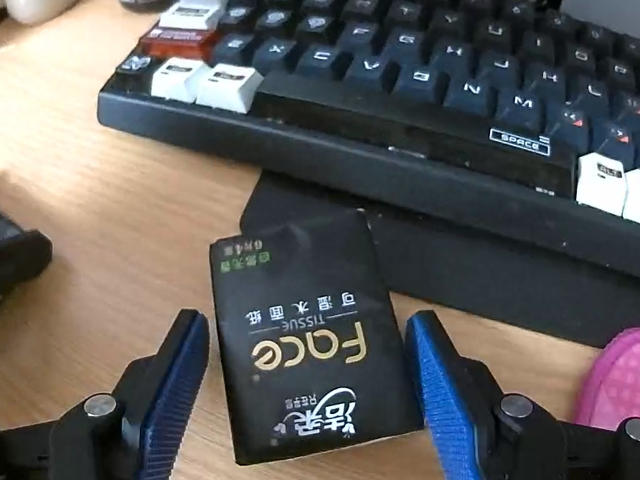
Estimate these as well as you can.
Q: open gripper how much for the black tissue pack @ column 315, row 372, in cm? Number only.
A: 4.6
